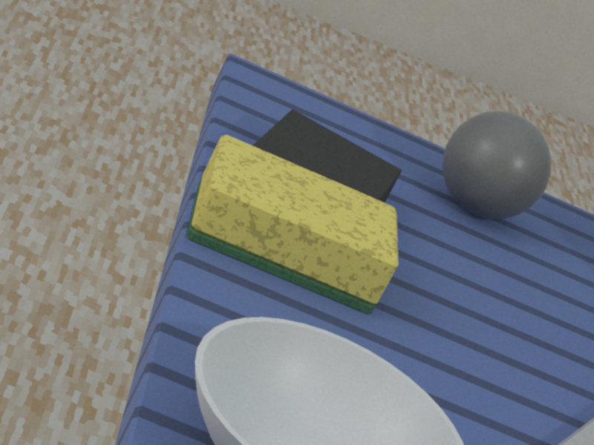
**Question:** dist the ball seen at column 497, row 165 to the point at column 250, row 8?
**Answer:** 234.3 cm

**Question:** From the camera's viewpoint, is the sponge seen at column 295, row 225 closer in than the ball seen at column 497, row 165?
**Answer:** yes

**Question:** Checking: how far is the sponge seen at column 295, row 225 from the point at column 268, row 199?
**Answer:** 1.9 cm

